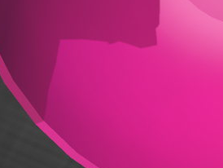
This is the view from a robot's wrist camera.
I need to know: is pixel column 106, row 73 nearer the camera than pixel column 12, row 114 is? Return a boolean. True
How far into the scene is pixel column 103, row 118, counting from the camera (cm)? Pixel column 103, row 118 sits about 15.0 cm away.
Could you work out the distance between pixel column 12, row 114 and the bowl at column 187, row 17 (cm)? Around 9.5 cm.
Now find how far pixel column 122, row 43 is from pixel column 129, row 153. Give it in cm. I'd say 4.2 cm.
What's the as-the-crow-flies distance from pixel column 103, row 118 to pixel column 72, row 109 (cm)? My estimate is 1.4 cm.
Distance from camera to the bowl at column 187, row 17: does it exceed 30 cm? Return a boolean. False
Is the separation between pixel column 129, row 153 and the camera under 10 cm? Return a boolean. False
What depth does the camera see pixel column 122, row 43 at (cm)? Approximately 15.7 cm.
